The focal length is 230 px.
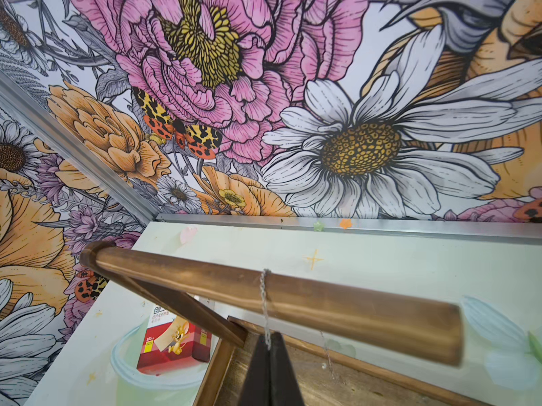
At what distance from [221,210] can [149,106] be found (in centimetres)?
26.6

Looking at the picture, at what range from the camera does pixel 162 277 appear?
133 mm

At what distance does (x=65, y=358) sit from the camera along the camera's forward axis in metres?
0.47

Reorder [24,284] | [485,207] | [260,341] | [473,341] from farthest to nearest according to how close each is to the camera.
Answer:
[24,284]
[485,207]
[473,341]
[260,341]

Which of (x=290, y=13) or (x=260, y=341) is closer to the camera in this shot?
(x=260, y=341)

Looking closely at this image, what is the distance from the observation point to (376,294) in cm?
8.1

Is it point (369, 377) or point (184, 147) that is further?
point (184, 147)

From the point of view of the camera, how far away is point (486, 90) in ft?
0.70

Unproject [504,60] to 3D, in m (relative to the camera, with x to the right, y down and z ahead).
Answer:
(0.194, -0.110, 0.196)

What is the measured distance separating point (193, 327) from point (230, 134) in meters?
0.28

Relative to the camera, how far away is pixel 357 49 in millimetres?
225

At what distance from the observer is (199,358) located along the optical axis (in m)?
0.33

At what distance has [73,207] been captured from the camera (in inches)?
22.13

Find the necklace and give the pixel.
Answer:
(264, 292)

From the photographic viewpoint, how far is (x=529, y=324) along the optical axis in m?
0.23

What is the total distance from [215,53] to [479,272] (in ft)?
1.33

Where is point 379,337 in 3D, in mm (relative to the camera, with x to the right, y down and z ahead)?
(35, 41, 73)

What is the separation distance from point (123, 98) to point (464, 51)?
17.83 inches
